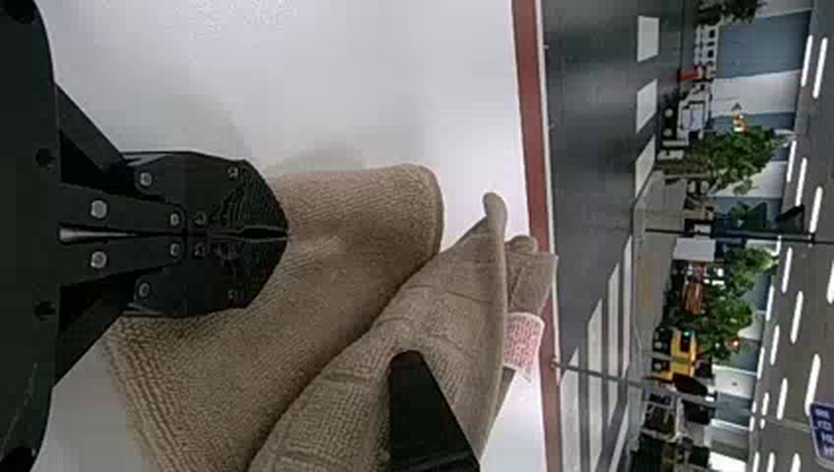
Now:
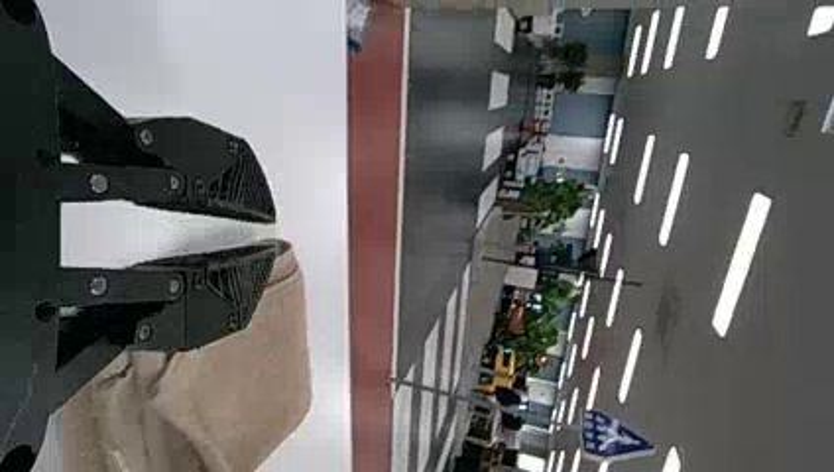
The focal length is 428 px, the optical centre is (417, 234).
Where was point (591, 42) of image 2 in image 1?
out of view
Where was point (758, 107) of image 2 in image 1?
out of view
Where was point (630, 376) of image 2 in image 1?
out of view
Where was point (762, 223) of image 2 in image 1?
out of view
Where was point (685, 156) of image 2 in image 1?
out of view
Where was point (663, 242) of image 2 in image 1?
out of view
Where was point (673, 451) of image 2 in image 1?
out of view
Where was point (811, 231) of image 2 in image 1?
out of view
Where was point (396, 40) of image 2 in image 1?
out of view
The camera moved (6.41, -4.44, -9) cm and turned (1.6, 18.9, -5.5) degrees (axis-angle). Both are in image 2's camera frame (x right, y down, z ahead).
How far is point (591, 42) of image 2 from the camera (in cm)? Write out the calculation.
Match in image 1: out of view, so can't triangulate
Depth by eye ~ 1282.9 cm
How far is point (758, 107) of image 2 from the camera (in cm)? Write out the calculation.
Match in image 1: out of view, so can't triangulate
Depth by eye ~ 378.0 cm
